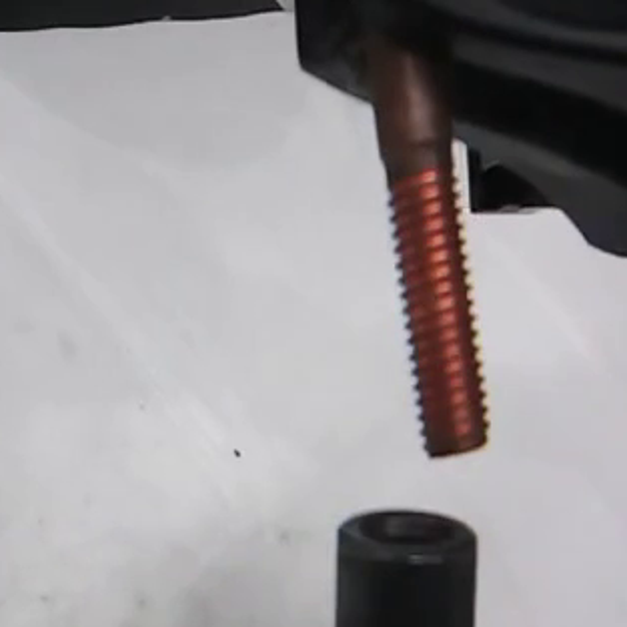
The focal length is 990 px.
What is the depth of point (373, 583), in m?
0.098
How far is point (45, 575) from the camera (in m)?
0.319
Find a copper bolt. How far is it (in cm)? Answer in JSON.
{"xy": [429, 301], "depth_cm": 10.4}
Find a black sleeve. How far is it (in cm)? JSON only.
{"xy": [401, 603], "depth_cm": 9.8}
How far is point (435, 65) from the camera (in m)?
0.101
